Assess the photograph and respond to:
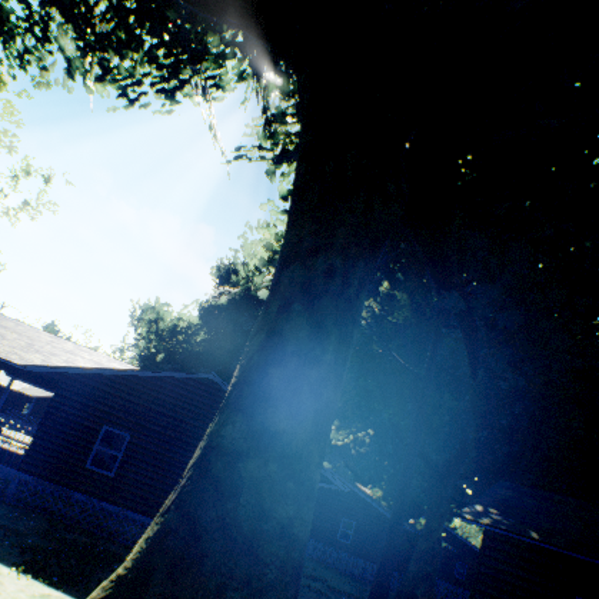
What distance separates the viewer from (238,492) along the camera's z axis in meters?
6.97

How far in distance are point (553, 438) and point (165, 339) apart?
23675 millimetres

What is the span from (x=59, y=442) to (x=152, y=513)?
4.18m

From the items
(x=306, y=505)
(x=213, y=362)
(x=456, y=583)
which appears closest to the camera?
(x=306, y=505)

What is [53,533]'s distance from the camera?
39.8 feet

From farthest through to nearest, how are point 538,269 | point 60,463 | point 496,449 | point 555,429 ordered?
point 496,449, point 555,429, point 538,269, point 60,463

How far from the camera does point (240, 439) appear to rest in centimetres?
735

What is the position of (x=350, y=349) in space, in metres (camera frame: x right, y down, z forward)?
(0.98, 1.05, 9.14)

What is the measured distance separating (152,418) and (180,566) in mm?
10574

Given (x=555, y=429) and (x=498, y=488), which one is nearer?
(x=498, y=488)

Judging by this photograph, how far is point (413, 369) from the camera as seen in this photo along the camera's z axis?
21269 millimetres

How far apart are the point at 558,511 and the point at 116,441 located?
21.0 m

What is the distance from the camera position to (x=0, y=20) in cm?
2150

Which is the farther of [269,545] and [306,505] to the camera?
[306,505]

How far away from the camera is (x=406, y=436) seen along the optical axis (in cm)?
2870

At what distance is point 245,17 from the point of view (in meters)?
12.8

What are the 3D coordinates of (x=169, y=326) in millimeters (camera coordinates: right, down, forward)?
(-9334, 2062, 31737)

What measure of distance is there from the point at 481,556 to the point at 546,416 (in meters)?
11.6

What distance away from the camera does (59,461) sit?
1468 cm

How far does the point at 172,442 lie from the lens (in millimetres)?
16003

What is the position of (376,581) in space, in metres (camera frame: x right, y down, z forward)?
(2.98, 10.97, 16.86)

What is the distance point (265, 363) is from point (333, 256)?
8.68 ft
